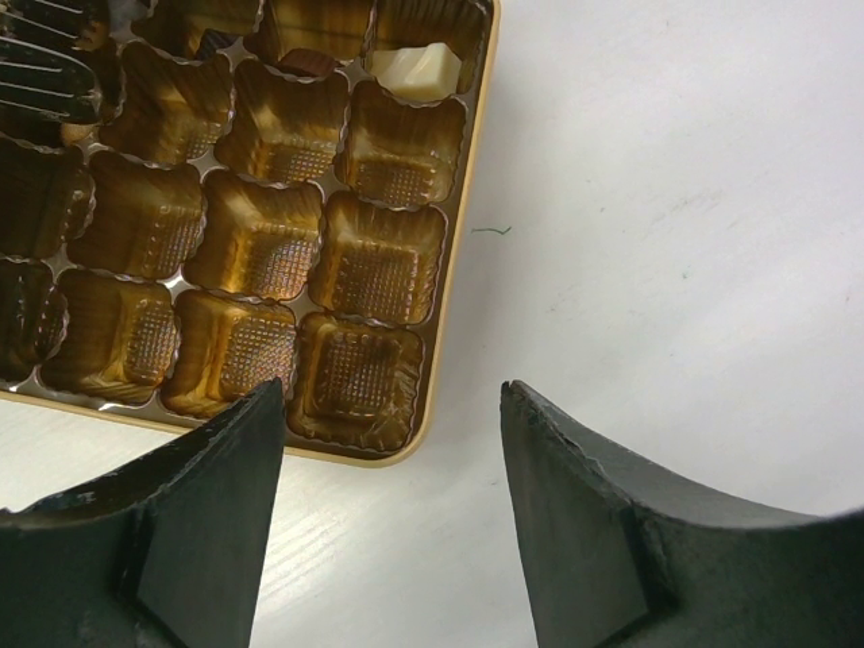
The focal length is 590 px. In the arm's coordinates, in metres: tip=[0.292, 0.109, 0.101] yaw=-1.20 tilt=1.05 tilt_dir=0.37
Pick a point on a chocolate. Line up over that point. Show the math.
Chocolate: pixel (305, 61)
Spot straight below the gripper: (392, 402)
Gap right in the picture ≈ -0.035 m
Gap up in the picture ≈ 0.133 m
Picture right, in the arm's axes = (cos(yaw), sin(yaw)) = (cos(-1.20), sin(-1.20)) = (0.362, -0.932)
Picture up, in the arm's axes = (-sin(yaw), cos(yaw)) = (0.932, 0.362)
Move = gap right × picture right + gap up × picture up = -0.035 × (0.362, -0.932) + 0.133 × (0.932, 0.362) = (0.111, 0.081) m
New position = tip + move = (0.292, 0.109) + (0.111, 0.081) = (0.403, 0.190) m
Distance to move = √(0.111² + 0.081²) = 0.137 m
Lined up before moving (within 0.02 m)? 0.137 ≥ 0.02, so no
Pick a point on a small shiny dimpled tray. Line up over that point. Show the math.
Small shiny dimpled tray: pixel (195, 250)
Spot straight below the gripper: (392, 402)
Gap right in the picture ≈ -0.068 m
Gap up in the picture ≈ 0.050 m
Picture right, in the arm's axes = (cos(yaw), sin(yaw)) = (cos(-1.20), sin(-1.20)) = (0.362, -0.932)
Picture up, in the arm's axes = (-sin(yaw), cos(yaw)) = (0.932, 0.362)
Move = gap right × picture right + gap up × picture up = -0.068 × (0.362, -0.932) + 0.050 × (0.932, 0.362) = (0.022, 0.081) m
New position = tip + move = (0.292, 0.109) + (0.022, 0.081) = (0.314, 0.190) m
Distance to move = √(0.022² + 0.081²) = 0.084 m
Lined up before moving (within 0.02 m)? 0.084 ≥ 0.02, so no
